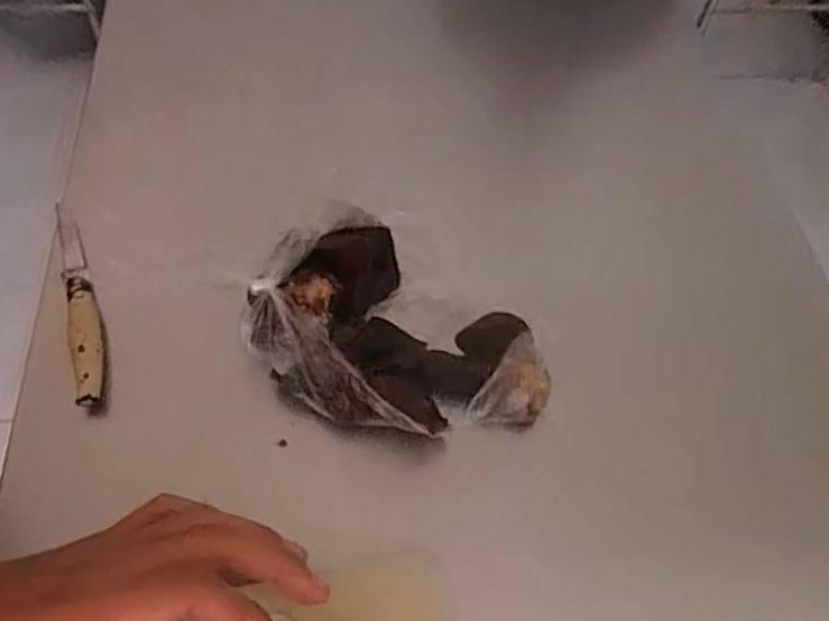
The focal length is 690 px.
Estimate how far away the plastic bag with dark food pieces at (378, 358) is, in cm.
38.6
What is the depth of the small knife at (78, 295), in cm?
41.4
